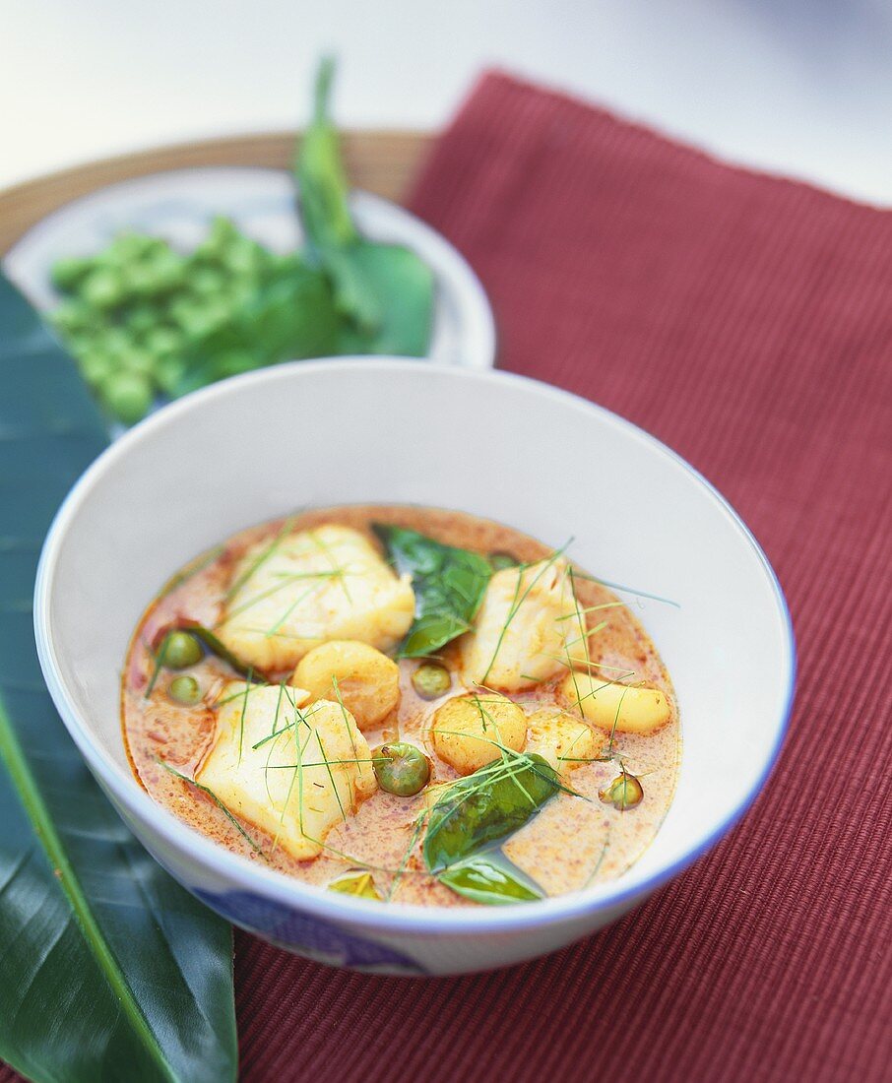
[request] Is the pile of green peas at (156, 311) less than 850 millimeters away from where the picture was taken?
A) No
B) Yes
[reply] B) Yes
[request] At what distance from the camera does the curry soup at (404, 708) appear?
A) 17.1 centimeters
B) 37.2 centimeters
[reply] B) 37.2 centimeters
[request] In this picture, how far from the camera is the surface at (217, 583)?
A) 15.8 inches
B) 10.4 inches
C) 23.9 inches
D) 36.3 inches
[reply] A) 15.8 inches
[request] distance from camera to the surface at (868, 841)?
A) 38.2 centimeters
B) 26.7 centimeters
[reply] A) 38.2 centimeters
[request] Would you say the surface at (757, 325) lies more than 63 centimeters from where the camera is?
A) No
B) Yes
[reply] A) No
